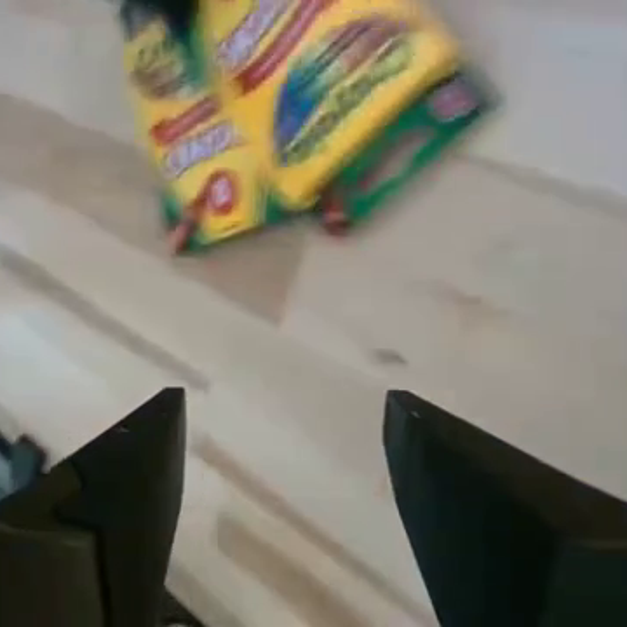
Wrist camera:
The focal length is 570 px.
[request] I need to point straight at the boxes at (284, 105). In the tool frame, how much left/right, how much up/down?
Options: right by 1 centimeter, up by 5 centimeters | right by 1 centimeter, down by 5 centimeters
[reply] right by 1 centimeter, up by 5 centimeters
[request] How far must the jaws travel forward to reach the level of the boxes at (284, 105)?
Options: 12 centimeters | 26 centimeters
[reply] 12 centimeters
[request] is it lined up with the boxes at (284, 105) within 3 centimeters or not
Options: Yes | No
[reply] No
